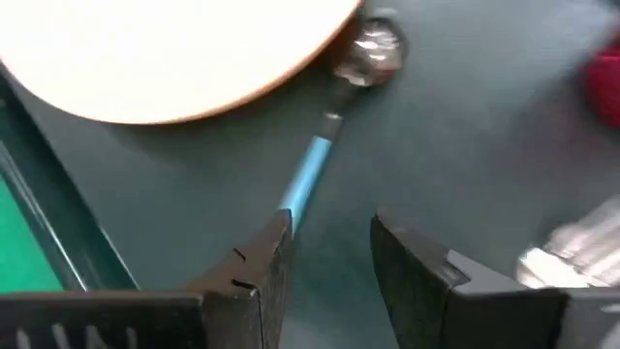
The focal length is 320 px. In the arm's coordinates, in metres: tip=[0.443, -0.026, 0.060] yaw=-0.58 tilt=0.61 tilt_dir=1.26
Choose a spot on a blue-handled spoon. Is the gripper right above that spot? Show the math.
Blue-handled spoon: at (309, 184)
Spot straight below the gripper: (348, 232)
Gap right in the picture: about -0.018 m
Gap up in the picture: about 0.023 m
Picture right, in the arm's axes = (cos(yaw), sin(yaw)) = (cos(-0.58), sin(-0.58)) = (0.836, -0.548)
Picture up, in the arm's axes = (-sin(yaw), cos(yaw)) = (0.548, 0.836)
Move = gap right * picture right + gap up * picture up = -0.018 * (0.836, -0.548) + 0.023 * (0.548, 0.836) = (-0.002, 0.029) m
Target = tip + move = (0.443, -0.026) + (-0.002, 0.029) = (0.441, 0.003) m
Length of the move = sqrt((-0.002)^2 + 0.029^2) = 0.029 m
Lined up (within 0.02 m)? 0.029 >= 0.02, so no
